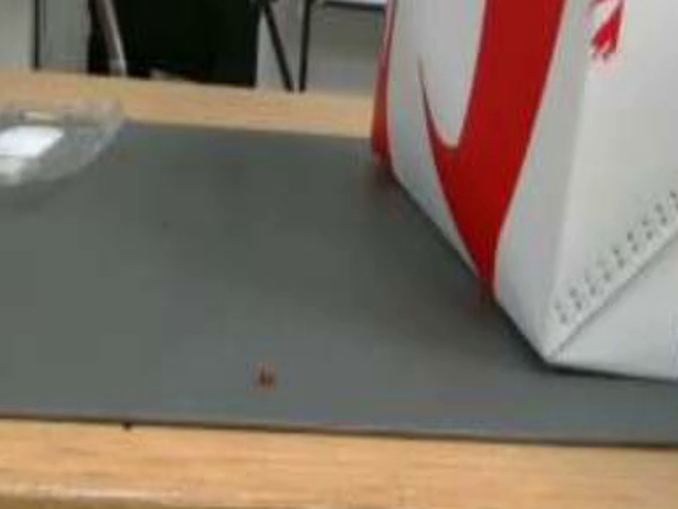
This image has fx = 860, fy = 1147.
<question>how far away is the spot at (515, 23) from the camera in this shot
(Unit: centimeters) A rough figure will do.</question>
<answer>28 cm.</answer>
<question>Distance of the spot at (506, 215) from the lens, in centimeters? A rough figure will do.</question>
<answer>28 cm.</answer>
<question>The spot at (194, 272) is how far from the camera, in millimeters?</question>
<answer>302 mm.</answer>
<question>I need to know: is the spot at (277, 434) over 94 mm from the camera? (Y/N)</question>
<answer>Y.</answer>
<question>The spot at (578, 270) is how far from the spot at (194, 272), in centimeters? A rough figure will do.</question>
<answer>13 cm.</answer>
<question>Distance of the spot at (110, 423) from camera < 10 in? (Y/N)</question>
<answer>Y.</answer>
